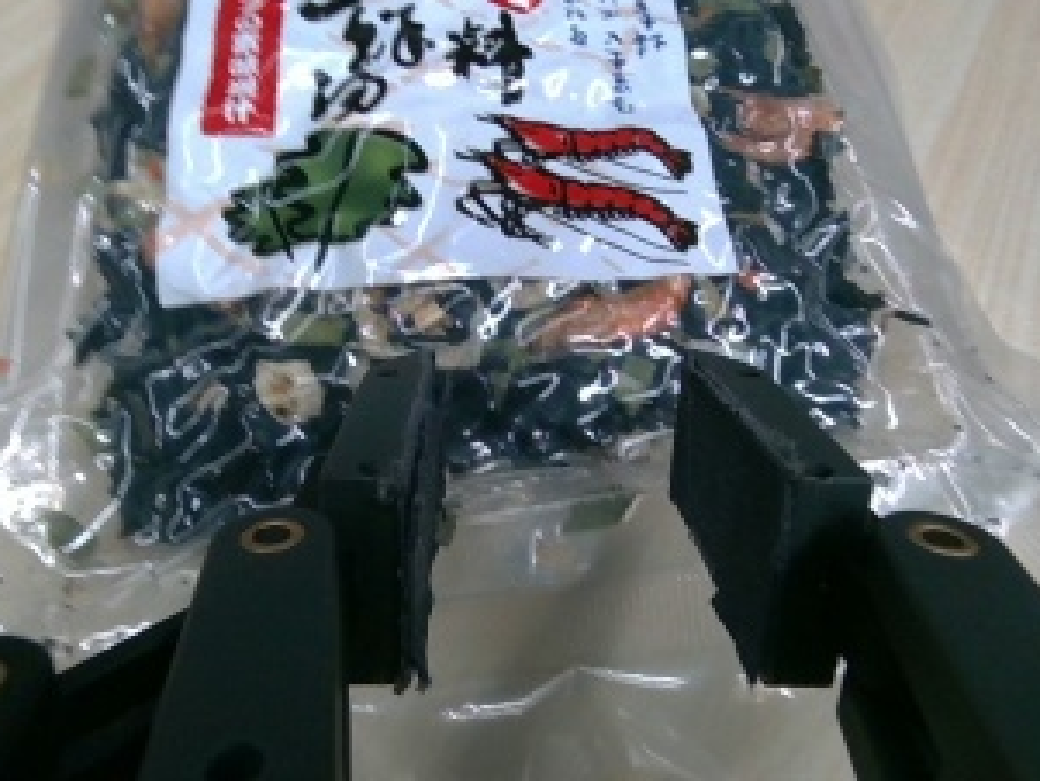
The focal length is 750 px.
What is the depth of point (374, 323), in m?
0.126
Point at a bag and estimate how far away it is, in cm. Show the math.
Pixel: (454, 212)
Endpoints: (2, 316), (914, 195)
Span in pixels = √((914 - 2)² + (316 - 195)²) = 920 px
Actual span ≈ 17.6 cm
Depth = focal length × actual span / span in pixels = 750 × 17.6 / 920 = 14.3 cm
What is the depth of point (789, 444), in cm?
7.4
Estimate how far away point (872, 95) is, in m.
0.164
